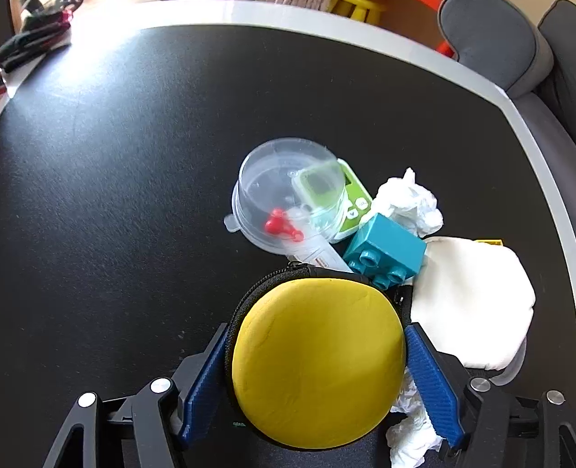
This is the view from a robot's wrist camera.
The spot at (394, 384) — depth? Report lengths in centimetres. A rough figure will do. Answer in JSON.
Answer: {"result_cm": 9}
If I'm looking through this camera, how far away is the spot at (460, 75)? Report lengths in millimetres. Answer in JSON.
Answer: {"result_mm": 313}
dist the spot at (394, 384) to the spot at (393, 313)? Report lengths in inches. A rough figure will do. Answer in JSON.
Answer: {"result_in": 1}
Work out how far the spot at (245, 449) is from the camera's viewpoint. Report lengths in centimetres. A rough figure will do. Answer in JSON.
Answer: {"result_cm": 10}
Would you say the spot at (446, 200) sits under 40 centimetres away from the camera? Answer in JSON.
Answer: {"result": true}
